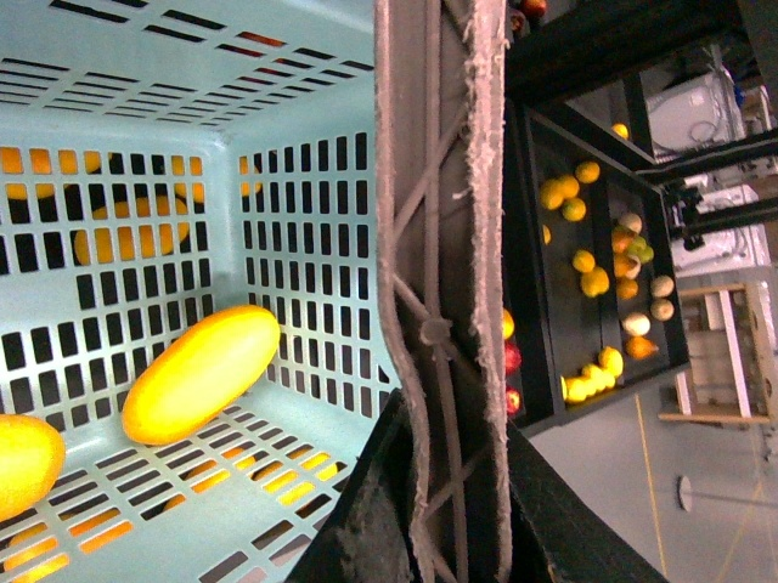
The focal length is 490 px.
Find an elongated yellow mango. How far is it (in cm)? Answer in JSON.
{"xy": [209, 367], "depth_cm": 30.7}
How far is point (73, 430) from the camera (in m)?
0.297
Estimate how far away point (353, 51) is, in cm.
21.2
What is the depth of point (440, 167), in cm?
7.2
